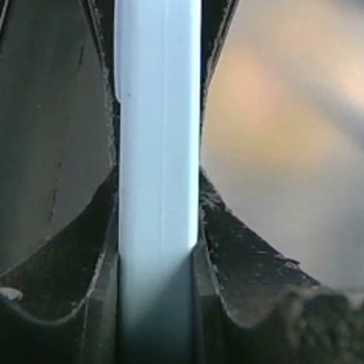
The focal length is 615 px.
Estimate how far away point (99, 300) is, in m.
0.07
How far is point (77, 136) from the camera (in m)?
0.45
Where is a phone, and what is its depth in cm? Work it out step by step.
Position in the image: (159, 146)
Opposite edges: (119, 164), (199, 164)
Size in the image = 199 - 119 = 80 px
Actual size ~ 1.2 cm
Depth = focal length * actual size / size in the image = 615 * 1.2 / 80 = 9.2 cm
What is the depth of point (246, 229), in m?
0.10
